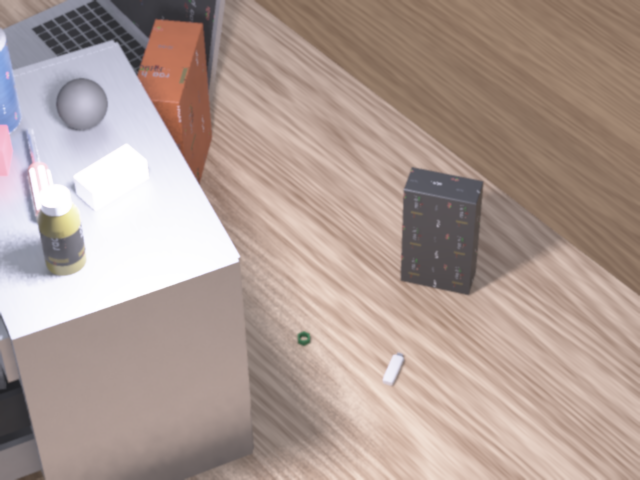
Estimate how far the box seen at <440, 230> lies from the plug seen at <393, 369> in the physical scene. [feet] Return JSON. -> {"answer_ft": 0.6}
Estimate how far pixel <95, 322> lies from the block seen at <111, 177> in the physical scene. [feet] Return JSON. -> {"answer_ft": 0.5}
Estimate how far the bottle seen at <61, 232> lies from pixel <529, 273> in the physical scene. [feet] Return JSON. -> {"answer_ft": 2.4}
Estimate how far pixel <152, 431> lies from pixel <142, 115> in the physical scene. [feet] Return JSON. -> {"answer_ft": 1.2}
